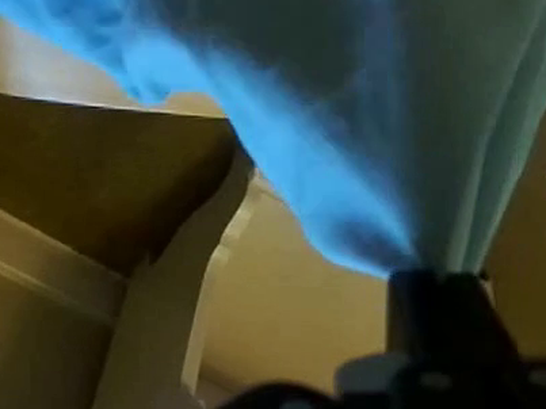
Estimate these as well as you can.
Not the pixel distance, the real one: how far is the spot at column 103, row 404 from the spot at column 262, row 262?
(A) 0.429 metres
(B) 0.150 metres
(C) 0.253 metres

C

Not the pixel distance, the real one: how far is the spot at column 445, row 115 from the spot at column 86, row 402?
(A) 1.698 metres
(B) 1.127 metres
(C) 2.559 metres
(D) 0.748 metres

B

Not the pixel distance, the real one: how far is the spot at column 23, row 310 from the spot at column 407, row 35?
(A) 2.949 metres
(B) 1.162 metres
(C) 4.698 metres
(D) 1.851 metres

B

